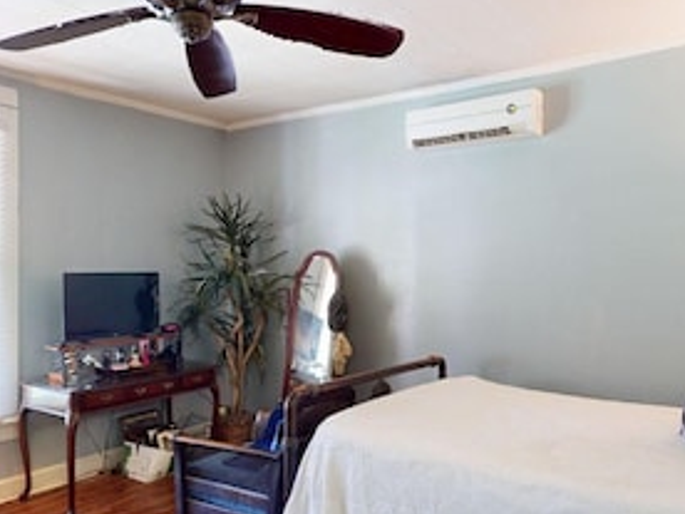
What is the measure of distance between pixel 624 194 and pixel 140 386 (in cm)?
277

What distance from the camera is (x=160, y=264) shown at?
4.30 m

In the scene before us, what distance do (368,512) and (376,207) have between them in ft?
7.52

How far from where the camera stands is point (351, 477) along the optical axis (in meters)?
2.18

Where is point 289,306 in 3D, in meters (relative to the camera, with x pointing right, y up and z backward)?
(-0.38, -0.35, -4.30)

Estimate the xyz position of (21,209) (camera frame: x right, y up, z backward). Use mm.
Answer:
(-1848, 265, -3492)

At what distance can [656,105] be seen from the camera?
3.16m

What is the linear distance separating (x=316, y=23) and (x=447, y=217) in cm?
202

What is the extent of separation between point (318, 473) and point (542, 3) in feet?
6.86

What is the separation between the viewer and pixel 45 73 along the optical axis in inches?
138

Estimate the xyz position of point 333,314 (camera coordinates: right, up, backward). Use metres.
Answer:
(-0.07, -0.37, -3.97)

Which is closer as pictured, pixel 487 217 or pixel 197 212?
pixel 487 217

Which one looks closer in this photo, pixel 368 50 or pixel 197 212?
pixel 368 50

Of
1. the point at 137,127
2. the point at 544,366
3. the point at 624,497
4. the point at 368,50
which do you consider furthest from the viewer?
the point at 137,127

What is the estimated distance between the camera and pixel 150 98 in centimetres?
404

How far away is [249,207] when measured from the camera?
4640 mm

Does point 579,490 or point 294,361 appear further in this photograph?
point 294,361

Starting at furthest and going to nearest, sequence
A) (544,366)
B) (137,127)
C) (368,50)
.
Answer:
(137,127) > (544,366) > (368,50)

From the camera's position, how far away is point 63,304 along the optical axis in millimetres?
3617

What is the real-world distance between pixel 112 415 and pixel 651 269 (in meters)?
3.26

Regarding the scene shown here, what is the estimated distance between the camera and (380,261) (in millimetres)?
4057

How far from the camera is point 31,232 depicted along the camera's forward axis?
3545 millimetres

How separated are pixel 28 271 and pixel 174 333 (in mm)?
958
